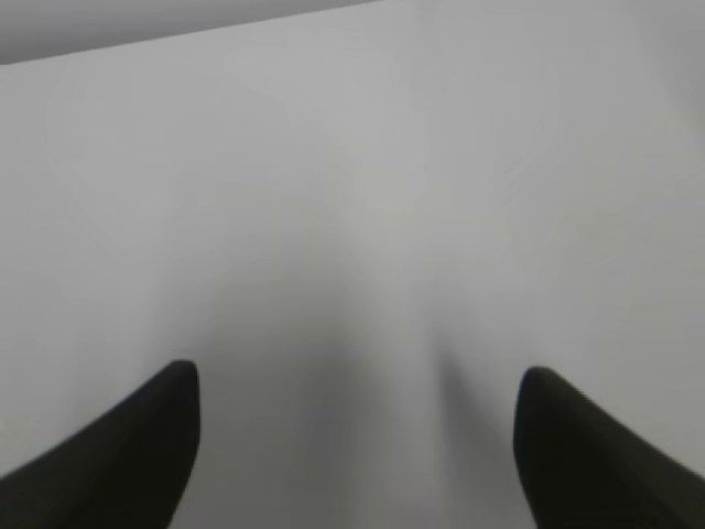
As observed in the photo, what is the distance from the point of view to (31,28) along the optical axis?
336 mm

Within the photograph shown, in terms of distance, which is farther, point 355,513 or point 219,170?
point 219,170

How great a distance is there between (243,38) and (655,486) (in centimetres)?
29.7

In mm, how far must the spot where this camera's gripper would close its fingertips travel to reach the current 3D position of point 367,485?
74

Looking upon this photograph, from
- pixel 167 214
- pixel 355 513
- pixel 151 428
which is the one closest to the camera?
pixel 151 428

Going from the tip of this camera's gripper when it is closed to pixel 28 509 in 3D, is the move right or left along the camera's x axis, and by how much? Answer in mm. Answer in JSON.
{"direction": "left", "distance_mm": 42}

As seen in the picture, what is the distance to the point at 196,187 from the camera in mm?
249

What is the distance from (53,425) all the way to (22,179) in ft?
0.413

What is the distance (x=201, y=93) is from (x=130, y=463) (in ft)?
0.768

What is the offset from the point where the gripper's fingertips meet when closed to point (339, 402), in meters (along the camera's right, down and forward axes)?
(-0.008, 0.023, 0.074)

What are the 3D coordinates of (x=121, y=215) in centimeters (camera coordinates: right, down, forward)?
(-10.5, -1.5, 24.3)

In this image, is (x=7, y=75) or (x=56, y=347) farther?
(x=7, y=75)

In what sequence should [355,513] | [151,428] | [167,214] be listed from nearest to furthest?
[151,428] < [355,513] < [167,214]

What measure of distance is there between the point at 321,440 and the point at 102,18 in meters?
0.299

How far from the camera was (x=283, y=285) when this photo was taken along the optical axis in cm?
22.0

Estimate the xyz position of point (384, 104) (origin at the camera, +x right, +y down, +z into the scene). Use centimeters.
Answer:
(1.4, -7.2, 27.0)

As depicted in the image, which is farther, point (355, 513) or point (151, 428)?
point (355, 513)

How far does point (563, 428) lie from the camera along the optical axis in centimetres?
9.3

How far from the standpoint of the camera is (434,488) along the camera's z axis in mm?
177

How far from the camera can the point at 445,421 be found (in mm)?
188

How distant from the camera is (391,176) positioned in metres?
0.244

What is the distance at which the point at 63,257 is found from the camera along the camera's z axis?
234 mm

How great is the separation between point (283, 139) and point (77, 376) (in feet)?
0.440

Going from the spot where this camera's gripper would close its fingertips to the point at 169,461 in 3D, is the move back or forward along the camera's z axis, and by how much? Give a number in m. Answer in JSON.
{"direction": "back", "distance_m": 0.038}

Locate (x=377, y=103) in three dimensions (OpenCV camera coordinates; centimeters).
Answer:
(1.0, -7.3, 27.0)

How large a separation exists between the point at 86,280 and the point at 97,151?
72 mm

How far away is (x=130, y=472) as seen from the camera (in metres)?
0.079
